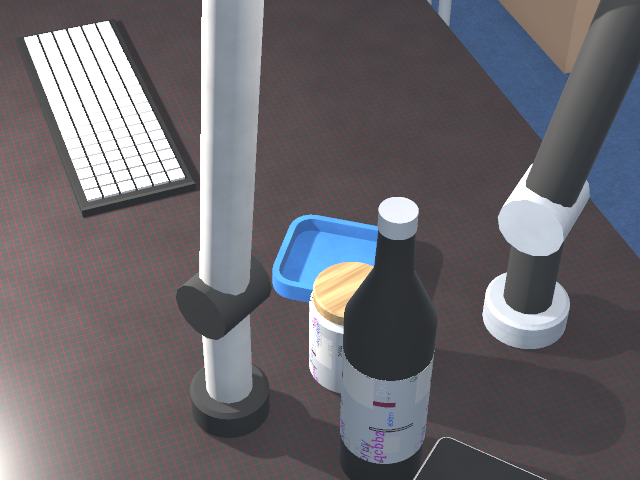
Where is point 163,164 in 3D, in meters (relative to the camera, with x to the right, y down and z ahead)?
(-0.178, -0.086, 1.408)

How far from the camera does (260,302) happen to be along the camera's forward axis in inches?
42.04

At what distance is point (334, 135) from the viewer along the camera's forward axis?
1477 millimetres

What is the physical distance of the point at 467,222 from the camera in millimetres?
1367

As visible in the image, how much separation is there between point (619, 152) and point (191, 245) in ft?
5.849

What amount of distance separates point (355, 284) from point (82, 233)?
1.181ft

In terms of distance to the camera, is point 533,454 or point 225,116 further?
point 533,454

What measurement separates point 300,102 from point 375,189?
18.5cm

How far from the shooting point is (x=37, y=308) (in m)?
1.263

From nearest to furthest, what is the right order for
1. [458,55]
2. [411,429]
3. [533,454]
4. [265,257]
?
[411,429] → [533,454] → [265,257] → [458,55]

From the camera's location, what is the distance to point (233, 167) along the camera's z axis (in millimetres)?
931

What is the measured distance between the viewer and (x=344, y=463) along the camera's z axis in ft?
3.640

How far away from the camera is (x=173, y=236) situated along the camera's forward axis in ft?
4.412

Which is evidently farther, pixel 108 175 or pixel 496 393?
pixel 108 175

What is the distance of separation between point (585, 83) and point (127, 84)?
677 mm

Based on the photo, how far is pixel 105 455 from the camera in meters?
1.129

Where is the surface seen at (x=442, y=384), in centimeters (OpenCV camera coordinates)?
(11.8, 13.9, 119.6)
